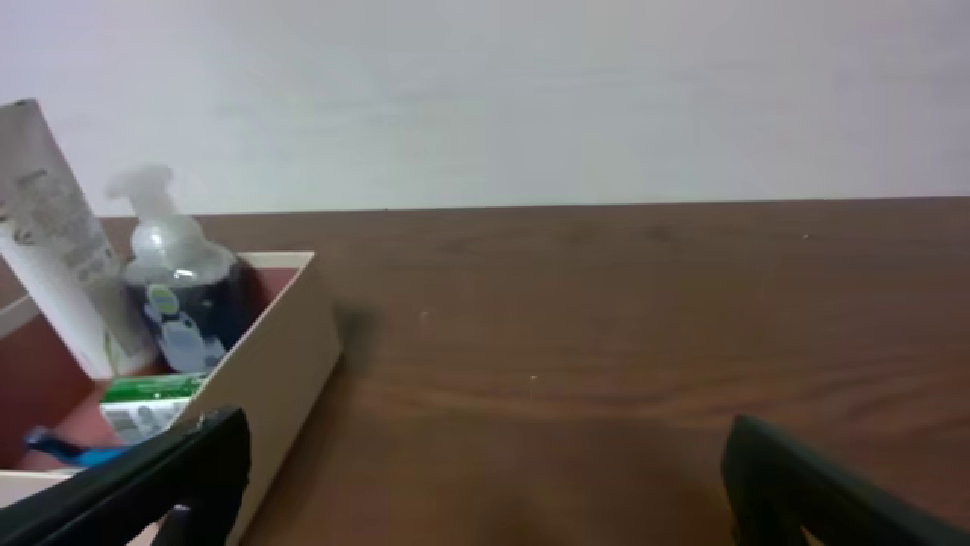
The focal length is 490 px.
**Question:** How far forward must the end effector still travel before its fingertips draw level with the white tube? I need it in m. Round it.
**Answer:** About 0.21 meters along the axis.

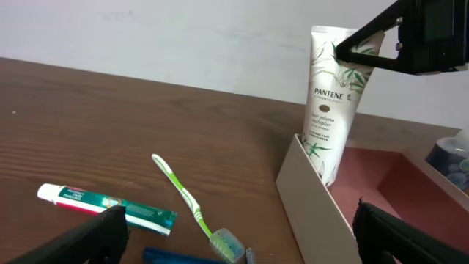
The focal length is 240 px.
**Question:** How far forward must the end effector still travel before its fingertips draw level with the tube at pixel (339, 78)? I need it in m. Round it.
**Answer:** About 0.18 meters along the axis.

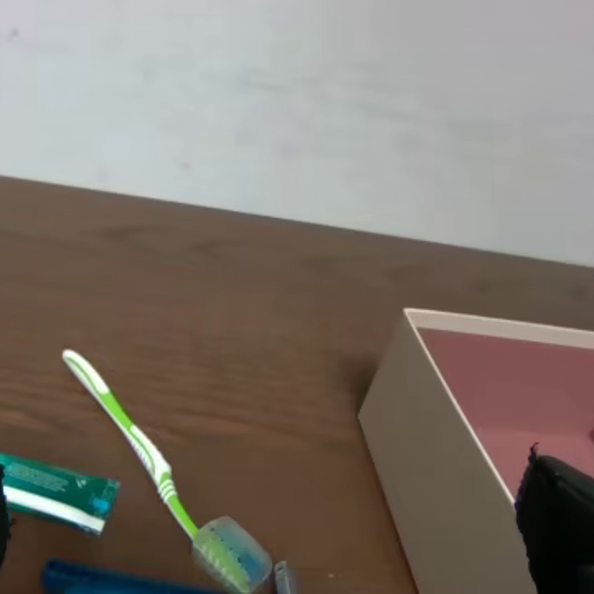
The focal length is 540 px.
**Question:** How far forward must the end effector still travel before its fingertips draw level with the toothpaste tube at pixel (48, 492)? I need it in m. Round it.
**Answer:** About 0.12 meters along the axis.

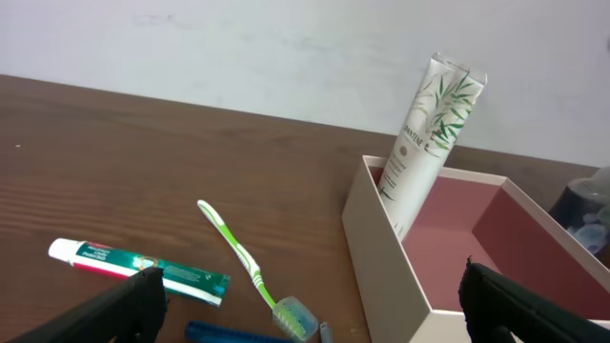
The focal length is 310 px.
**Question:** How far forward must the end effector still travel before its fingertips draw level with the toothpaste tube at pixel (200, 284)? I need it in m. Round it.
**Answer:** About 0.12 meters along the axis.

